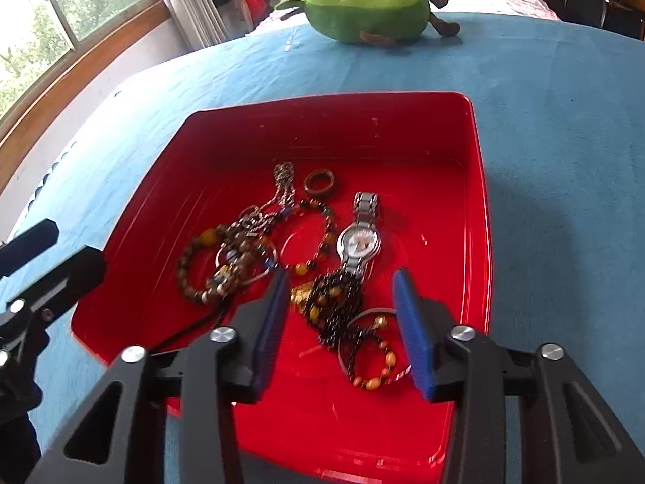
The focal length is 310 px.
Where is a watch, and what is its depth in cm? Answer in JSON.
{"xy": [357, 244], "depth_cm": 20.8}
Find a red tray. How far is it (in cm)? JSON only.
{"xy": [410, 149], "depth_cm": 24.2}
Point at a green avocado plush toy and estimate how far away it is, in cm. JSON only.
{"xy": [373, 8], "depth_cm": 35.0}
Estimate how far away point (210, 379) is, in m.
0.058
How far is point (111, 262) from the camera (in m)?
0.184
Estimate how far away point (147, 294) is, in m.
0.217
